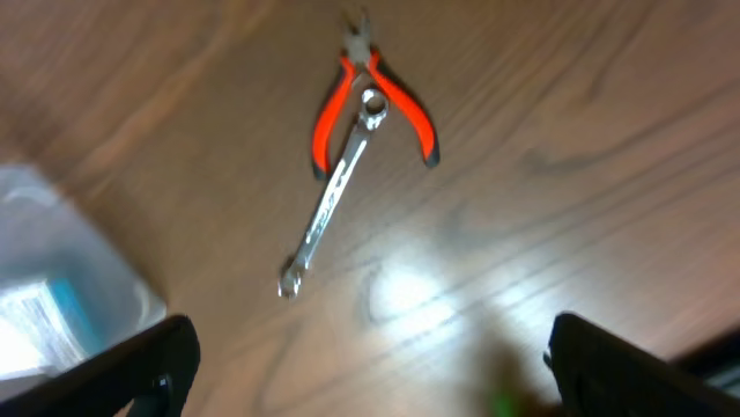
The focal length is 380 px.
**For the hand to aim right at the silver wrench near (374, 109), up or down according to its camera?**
Move the hand up.

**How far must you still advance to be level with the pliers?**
The pliers are 18.9 centimeters ahead.

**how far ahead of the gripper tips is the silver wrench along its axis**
About 18.3 centimeters along the axis.

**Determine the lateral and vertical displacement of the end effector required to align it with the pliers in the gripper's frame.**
0.5 centimeters left and 5.7 centimeters up should do it.

